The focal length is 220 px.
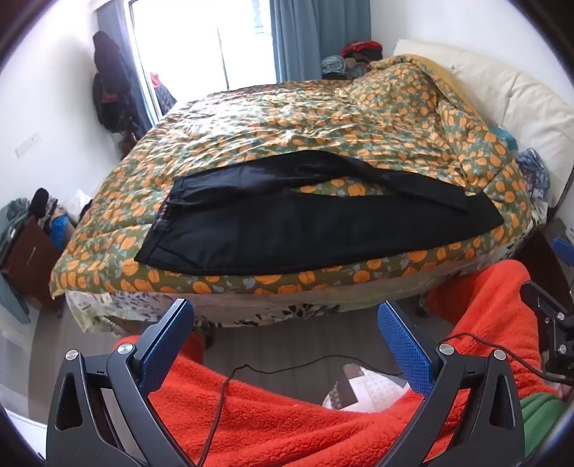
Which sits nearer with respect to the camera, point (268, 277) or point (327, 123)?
point (268, 277)

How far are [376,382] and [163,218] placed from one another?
1.814 feet

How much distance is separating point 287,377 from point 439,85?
146.0cm

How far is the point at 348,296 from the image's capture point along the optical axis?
446 millimetres

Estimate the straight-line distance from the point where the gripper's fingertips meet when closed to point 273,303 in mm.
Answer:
326

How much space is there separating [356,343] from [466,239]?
59.6cm

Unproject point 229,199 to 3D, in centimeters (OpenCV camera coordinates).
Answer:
(-12.7, -8.5, 50.0)

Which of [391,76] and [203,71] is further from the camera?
[203,71]

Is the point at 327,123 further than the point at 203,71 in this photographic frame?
No

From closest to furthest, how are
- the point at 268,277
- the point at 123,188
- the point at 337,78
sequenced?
the point at 268,277
the point at 123,188
the point at 337,78

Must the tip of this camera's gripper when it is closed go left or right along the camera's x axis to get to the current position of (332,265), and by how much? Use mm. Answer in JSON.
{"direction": "right", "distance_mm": 87}

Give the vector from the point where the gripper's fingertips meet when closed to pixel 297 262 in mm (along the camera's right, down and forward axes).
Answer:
(24, 10, 261)

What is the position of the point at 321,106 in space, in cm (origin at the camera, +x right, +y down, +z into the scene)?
(19.4, -67.3, 99.2)

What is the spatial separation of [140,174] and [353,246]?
80.4cm

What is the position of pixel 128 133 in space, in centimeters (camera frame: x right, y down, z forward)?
(-180.0, -119.4, 188.0)

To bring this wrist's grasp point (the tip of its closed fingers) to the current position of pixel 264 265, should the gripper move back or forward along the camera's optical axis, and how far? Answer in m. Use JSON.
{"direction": "forward", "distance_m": 0.263}

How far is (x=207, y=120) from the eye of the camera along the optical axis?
1021 mm

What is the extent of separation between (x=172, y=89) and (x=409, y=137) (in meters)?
3.10

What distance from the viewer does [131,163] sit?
789mm

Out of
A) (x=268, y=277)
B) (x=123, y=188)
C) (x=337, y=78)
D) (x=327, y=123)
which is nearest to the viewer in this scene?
(x=268, y=277)

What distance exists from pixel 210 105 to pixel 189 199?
3.599ft

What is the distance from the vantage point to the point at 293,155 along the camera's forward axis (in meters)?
0.59

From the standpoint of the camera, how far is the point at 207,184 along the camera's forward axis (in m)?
0.55

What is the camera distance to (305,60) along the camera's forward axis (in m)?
1.83

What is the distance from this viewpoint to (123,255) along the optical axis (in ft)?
1.37

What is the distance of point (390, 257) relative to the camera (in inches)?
15.50

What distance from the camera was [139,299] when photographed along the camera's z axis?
16.62 inches
